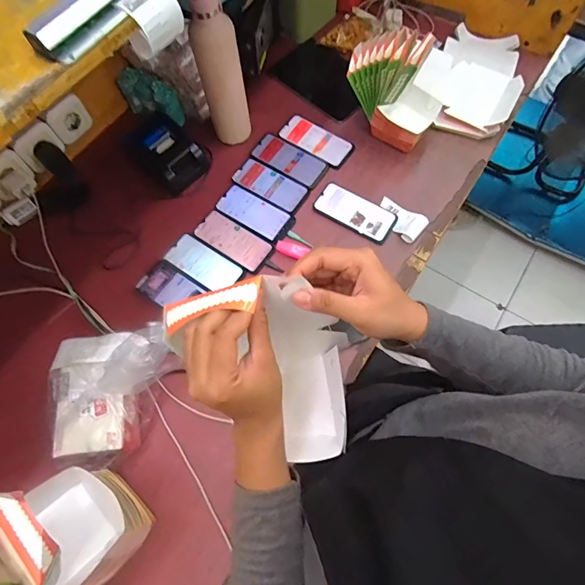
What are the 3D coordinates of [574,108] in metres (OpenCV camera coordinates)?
(1.025, -0.669, 1.375)

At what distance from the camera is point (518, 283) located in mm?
1683

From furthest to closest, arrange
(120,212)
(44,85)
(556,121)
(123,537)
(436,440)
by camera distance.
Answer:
(556,121), (120,212), (123,537), (44,85), (436,440)

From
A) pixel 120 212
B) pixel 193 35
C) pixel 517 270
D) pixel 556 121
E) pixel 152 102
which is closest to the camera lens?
pixel 193 35

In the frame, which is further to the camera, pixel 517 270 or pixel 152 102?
pixel 517 270

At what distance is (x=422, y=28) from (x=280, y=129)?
0.49 m

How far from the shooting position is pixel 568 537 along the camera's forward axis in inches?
7.44

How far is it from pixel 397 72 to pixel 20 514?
2.800 feet

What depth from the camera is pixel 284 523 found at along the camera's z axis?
1.106ft

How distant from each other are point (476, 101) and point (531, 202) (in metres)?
0.86

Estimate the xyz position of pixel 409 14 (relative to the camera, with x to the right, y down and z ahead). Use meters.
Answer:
(0.302, -0.720, 0.980)

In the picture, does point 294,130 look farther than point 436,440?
Yes

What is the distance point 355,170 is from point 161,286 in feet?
1.60

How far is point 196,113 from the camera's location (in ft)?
2.92

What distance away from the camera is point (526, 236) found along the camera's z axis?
1567mm

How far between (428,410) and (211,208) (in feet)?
2.02

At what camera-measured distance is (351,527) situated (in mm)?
243

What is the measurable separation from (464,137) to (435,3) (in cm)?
41.4

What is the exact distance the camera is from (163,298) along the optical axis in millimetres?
728

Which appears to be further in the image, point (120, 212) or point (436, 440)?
point (120, 212)

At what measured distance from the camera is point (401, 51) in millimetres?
708

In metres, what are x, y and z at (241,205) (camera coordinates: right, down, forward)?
(-0.109, -0.185, 0.806)

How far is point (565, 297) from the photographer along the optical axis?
1612 mm
